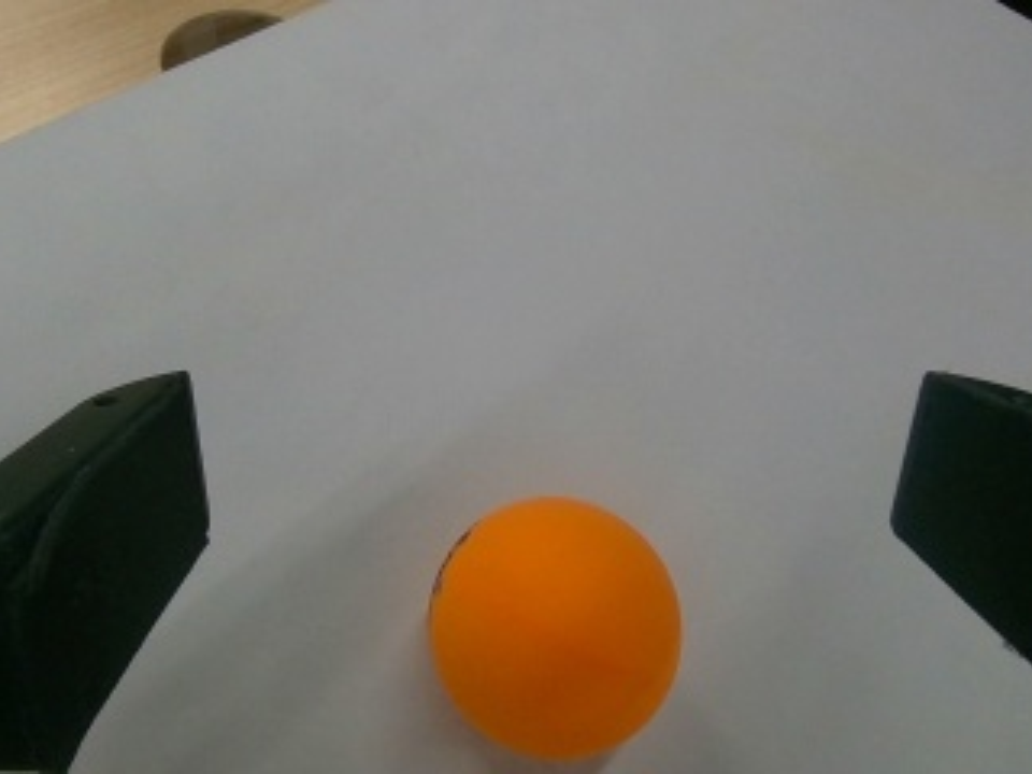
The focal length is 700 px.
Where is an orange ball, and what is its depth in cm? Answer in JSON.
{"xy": [556, 620], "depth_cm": 10.2}
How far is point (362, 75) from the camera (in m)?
0.202
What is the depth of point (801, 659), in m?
0.138
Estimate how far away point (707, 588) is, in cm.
14.2
